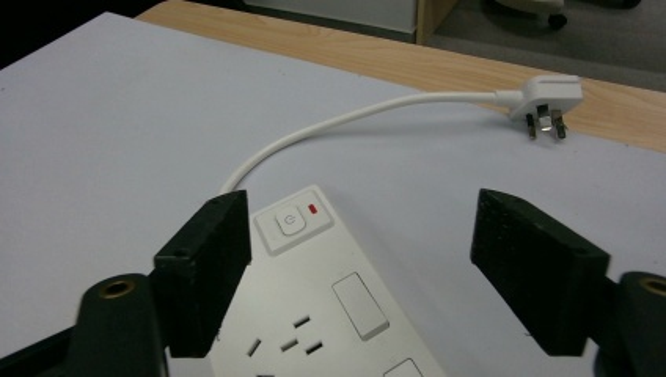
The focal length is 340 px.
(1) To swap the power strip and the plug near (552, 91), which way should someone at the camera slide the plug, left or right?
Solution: left
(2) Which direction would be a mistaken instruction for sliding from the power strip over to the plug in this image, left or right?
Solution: left
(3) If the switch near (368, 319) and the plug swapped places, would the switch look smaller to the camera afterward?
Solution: yes
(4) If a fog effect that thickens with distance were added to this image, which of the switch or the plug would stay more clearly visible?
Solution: the switch
